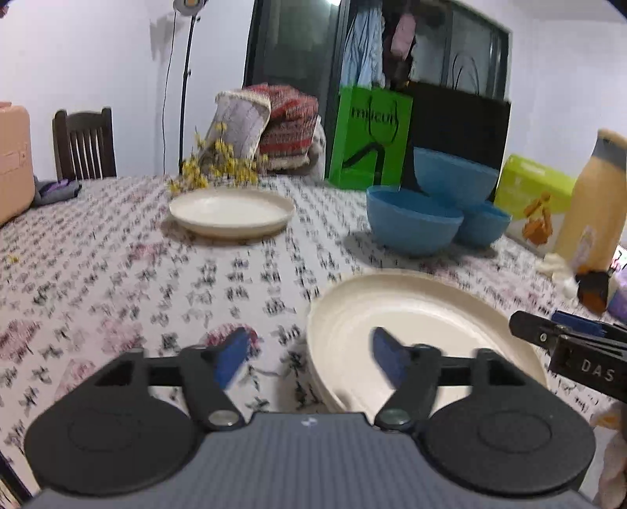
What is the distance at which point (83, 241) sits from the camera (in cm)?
33.4

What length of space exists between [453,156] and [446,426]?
76.9 cm

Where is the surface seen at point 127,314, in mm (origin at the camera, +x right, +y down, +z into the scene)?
(-168, 50, 228)

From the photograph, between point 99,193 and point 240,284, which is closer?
point 240,284

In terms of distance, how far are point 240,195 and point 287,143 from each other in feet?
2.44

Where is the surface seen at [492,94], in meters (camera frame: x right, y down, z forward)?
(1.780, -1.632, 2.117)

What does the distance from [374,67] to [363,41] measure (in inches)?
11.89

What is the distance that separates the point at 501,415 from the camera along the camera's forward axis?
50mm

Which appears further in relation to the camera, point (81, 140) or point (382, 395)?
point (81, 140)

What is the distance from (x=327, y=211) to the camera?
1.837 feet

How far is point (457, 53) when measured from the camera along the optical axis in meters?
1.94

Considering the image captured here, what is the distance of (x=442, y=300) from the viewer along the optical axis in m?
0.27

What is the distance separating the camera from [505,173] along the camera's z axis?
603mm

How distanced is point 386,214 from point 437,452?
35.2 centimetres

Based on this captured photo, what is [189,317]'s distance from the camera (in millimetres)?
242

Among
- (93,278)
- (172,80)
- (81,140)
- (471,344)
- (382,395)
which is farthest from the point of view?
(172,80)

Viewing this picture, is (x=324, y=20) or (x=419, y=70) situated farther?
(x=419, y=70)

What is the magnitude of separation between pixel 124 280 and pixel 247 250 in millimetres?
159

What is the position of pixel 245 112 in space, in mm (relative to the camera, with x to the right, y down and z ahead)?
(-265, -607, 1066)

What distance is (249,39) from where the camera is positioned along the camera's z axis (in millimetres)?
1604

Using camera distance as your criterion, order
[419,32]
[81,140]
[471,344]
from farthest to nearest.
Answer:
[419,32] > [81,140] > [471,344]

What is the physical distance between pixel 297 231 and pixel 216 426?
1.315 ft

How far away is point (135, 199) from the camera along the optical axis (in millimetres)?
518
